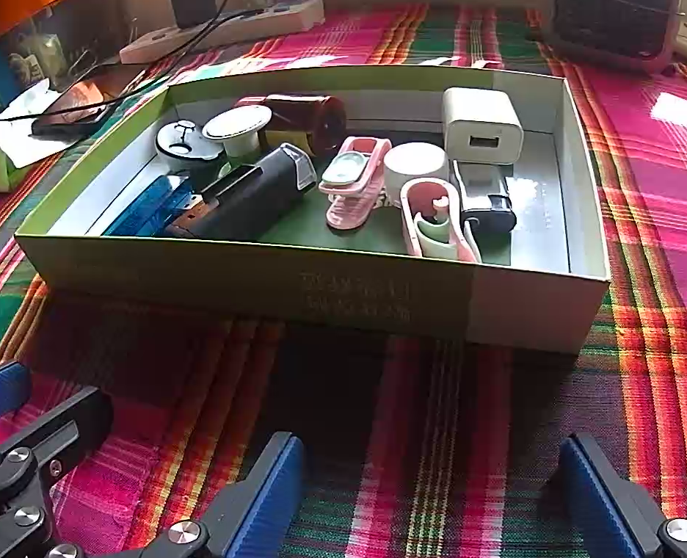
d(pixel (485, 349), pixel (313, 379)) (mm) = 56
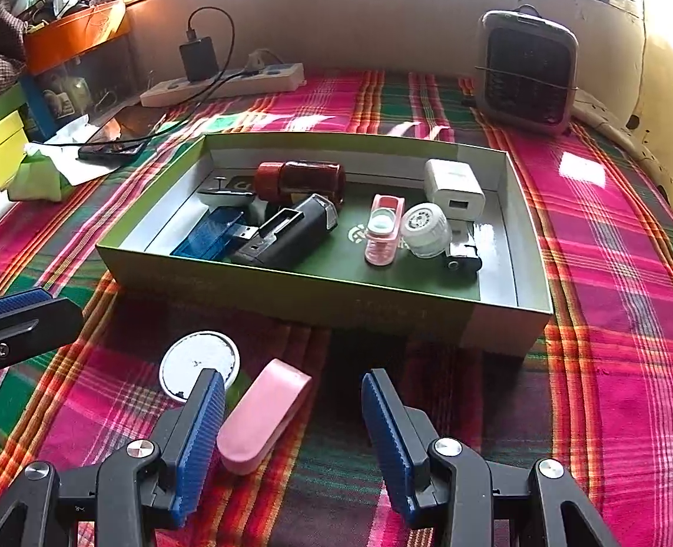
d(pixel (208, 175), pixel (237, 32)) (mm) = 406
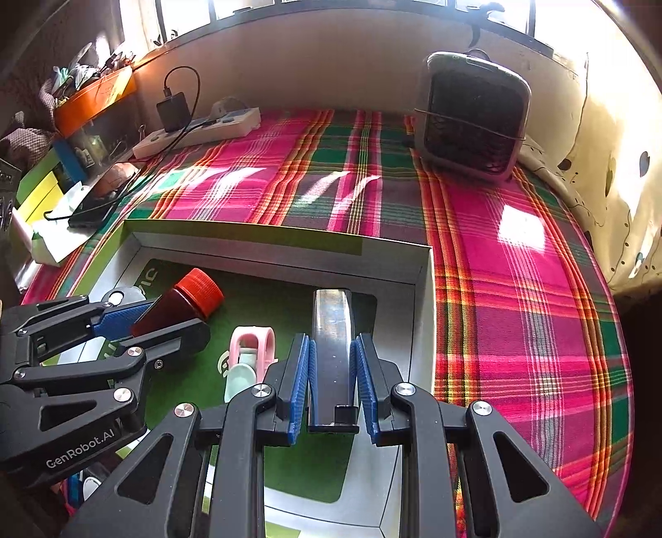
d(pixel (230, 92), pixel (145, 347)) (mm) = 493
